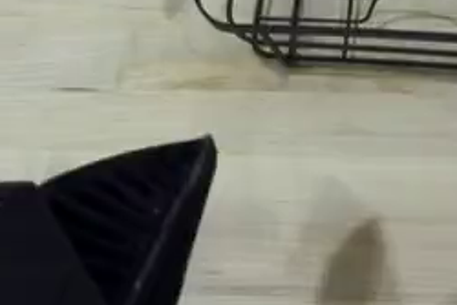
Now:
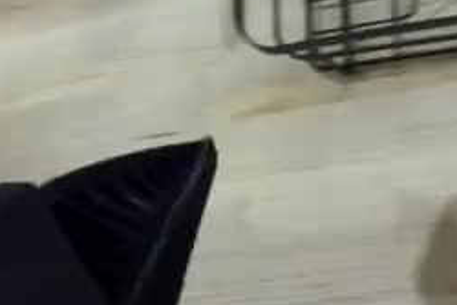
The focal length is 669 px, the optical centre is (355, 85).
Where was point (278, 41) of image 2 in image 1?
[229, 18]
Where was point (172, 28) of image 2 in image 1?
out of view
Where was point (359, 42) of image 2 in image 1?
[308, 37]
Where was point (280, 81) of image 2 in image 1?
[218, 58]
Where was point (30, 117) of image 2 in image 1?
out of view
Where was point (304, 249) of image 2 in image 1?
[213, 232]
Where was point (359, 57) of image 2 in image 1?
[304, 51]
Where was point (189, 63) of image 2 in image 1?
[125, 20]
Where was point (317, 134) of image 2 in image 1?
[247, 119]
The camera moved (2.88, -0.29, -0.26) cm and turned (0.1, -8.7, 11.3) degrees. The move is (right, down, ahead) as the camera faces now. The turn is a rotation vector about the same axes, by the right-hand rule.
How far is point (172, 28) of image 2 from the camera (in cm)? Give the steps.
In image 1: out of view, so can't triangulate
Depth ≈ 53.6 cm
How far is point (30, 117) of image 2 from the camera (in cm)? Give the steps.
In image 1: out of view, so can't triangulate
Depth ≈ 54.8 cm
